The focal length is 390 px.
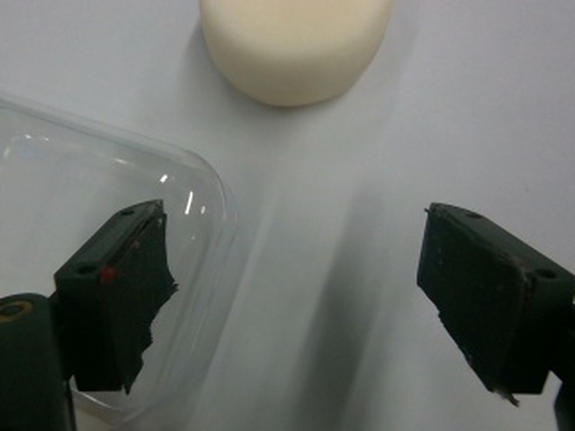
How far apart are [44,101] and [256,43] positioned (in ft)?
0.34

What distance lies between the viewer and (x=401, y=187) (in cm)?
14.8

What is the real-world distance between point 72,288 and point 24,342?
11 millimetres

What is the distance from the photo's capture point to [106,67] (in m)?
0.16

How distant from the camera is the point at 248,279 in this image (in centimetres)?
14.5

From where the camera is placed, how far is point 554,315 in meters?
0.07

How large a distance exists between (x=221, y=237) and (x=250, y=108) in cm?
5.3

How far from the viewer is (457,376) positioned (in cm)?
13.6

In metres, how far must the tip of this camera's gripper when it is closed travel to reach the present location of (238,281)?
0.04

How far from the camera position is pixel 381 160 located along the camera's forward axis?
5.89 inches

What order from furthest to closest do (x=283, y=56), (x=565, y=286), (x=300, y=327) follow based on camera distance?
1. (x=300, y=327)
2. (x=283, y=56)
3. (x=565, y=286)

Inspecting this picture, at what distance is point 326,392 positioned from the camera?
0.14 metres

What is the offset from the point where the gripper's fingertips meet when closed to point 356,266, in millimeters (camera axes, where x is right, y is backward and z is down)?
(24, -30, 11)

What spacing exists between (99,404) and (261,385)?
0.06 m

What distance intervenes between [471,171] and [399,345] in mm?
68

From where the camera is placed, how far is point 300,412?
0.14 m

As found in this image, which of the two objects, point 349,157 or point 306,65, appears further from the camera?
point 349,157

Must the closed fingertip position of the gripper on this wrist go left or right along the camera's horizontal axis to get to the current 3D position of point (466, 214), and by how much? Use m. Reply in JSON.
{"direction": "right", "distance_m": 0.040}

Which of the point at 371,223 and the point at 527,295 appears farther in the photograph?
the point at 371,223

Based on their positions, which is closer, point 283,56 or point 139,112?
point 283,56

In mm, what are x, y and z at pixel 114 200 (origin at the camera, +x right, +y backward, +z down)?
(-69, -151, -6)

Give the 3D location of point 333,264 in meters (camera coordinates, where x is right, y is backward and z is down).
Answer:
(0.016, -0.144, 0.018)

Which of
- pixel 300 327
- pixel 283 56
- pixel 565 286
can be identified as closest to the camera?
pixel 565 286

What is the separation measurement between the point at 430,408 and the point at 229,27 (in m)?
0.14

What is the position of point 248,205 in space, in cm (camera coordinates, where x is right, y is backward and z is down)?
(-1.5, -14.9, -0.4)

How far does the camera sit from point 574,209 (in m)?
0.14

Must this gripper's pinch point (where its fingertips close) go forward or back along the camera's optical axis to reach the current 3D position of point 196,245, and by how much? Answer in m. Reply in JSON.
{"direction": "forward", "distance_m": 0.033}
